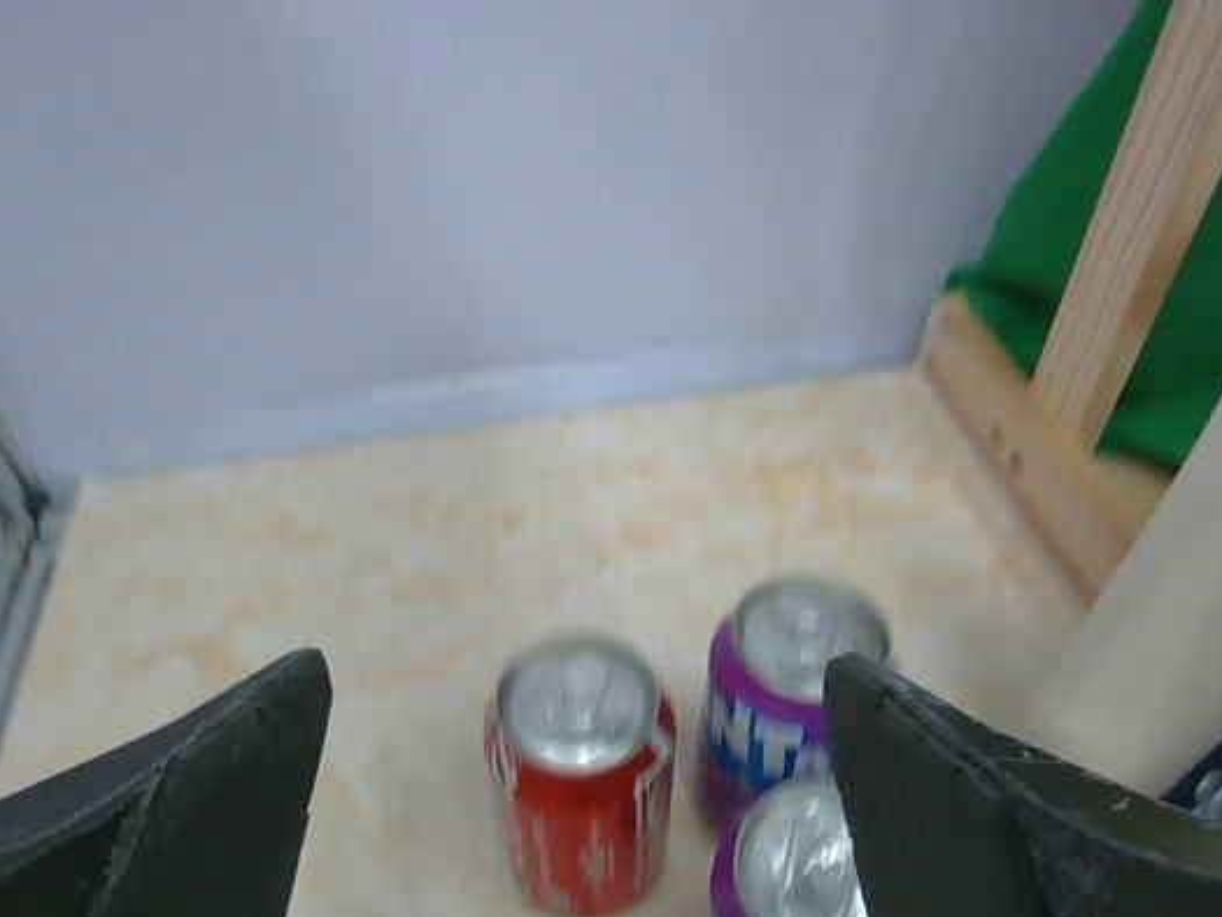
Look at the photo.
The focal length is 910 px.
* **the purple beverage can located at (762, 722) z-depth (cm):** 30
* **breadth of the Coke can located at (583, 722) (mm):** 58
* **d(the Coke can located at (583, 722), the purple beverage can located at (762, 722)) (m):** 0.06
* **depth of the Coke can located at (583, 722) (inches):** 11
